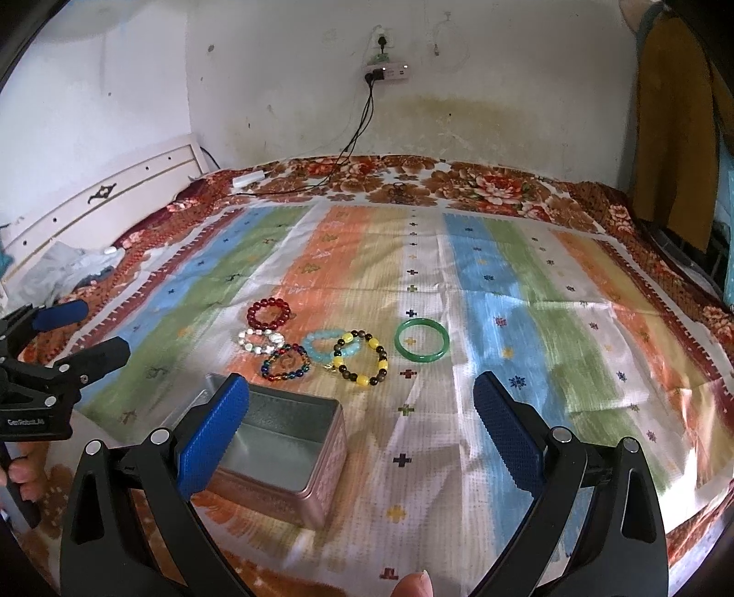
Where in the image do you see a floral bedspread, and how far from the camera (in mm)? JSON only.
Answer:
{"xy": [496, 184], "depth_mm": 883}

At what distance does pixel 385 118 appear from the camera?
0.95m

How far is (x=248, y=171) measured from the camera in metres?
1.09

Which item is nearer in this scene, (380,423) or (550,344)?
(380,423)

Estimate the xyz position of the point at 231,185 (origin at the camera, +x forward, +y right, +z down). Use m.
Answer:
(1.017, -0.563, -0.485)

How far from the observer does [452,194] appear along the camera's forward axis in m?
0.88

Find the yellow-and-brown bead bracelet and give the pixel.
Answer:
(363, 358)

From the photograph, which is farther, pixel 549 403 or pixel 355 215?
pixel 355 215

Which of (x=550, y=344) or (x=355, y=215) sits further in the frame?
(x=355, y=215)

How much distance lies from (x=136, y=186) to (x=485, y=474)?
134.1 cm

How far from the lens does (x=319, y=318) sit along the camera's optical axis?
1.363 feet

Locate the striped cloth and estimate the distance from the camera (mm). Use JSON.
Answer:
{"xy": [505, 322], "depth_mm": 395}

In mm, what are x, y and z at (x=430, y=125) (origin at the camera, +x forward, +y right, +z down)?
(934, 252, -688)

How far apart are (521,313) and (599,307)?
196mm

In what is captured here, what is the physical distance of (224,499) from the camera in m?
0.19

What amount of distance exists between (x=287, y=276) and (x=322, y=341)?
0.19 meters

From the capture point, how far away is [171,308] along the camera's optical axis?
0.43 m

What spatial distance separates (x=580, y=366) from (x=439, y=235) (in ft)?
1.42

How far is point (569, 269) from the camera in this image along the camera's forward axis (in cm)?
52.5

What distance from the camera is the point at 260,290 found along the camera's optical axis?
47.0 centimetres
